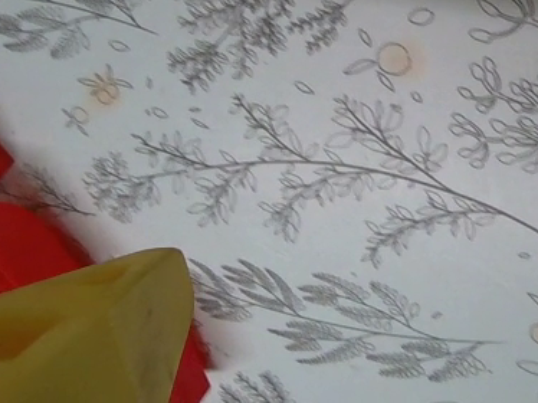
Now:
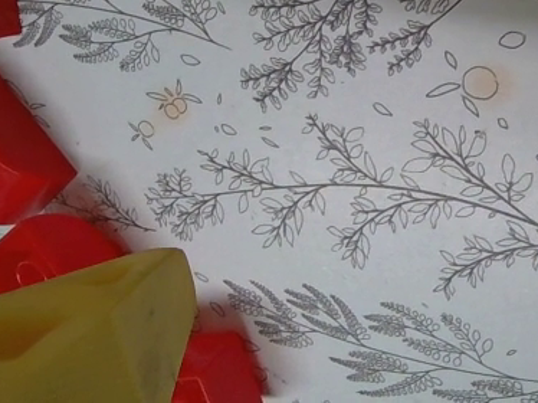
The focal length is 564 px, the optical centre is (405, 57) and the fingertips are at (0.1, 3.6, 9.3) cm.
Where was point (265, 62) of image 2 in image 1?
[190, 45]
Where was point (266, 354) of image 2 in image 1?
[208, 329]
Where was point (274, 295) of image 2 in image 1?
[212, 272]
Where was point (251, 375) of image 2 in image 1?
[195, 350]
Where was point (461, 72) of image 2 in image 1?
[375, 49]
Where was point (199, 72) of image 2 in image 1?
[128, 57]
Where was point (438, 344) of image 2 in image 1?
[368, 311]
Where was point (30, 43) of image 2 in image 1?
out of view
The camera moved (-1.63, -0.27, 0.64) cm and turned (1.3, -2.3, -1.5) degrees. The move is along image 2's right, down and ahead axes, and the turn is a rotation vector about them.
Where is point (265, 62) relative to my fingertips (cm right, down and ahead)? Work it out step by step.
Same point in image 1: (190, 45)
Lens distortion: small
Without the rotation = (190, 45) rotated by (-1.3, 2.3, 1.5) degrees = (216, 53)
Parallax in x = 216 - 265 = -49 px
Pixels from centre = 216 - 405 = -189 px
Depth = (focal length * move right - pixels from centre * move ahead) / parallax = (564 * (-1.63) - (-189) * 0.64) / (-49) = (-919.32 - (-120.96)) / (-49) = -798.36 / (-49) = 16.3 cm
Right of the camera = (x - centre x) * depth / focal length = (265 - 405) * 16.3 / 564 = -4.0 cm
Down from the camera = (y - centre y) * depth / focal length = (62 - 57) * 16.3 / 564 = 0.1 cm
Offset = (right, down, depth) - fingertips = (-4.0, 0.1, 16.3) - (0.1, 3.6, 9.3) = (-4.1, -3.5, 7.0) cm
Between the fingers? no
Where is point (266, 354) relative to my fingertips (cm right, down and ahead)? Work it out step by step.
Same point in image 1: (208, 329)
Lens distortion: small
Without the rotation = (208, 329) rotated by (-1.3, 2.3, 1.5) degrees = (224, 336)
Parallax in x = 224 - 266 = -42 px
Pixels from centre = 224 - 405 = -181 px
Depth = (focal length * move right - pixels from centre * move ahead) / parallax = (564 * (-1.63) - (-181) * 0.64) / (-42) = (-919.32 - (-115.84)) / (-42) = -803.48 / (-42) = 19.1 cm
Right of the camera: about -4.8 cm
Down from the camera: about 10.2 cm
Offset = (right, down, depth) - fingertips = (-4.8, 10.2, 19.1) - (0.1, 3.6, 9.3) = (-4.9, 6.6, 9.8) cm
Between the fingers? no
